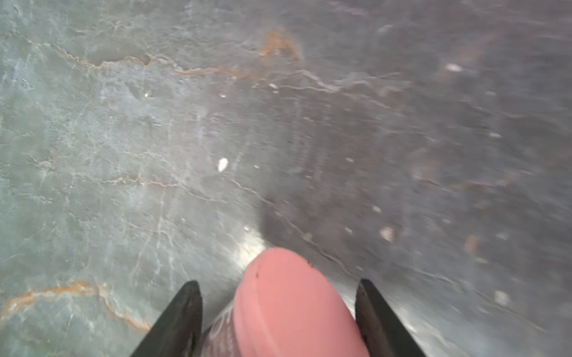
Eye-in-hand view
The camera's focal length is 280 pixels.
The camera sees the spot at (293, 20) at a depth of 5in.
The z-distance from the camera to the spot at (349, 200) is 5in.
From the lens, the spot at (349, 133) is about 5in away.
